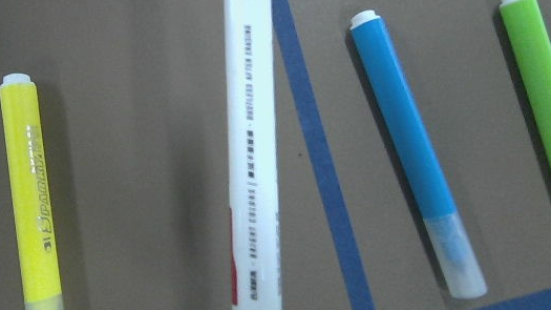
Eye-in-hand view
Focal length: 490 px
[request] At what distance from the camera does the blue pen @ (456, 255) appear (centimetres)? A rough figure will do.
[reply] 21 cm
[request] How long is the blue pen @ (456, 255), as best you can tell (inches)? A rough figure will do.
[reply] 5 in
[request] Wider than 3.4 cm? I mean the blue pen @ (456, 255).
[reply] nope
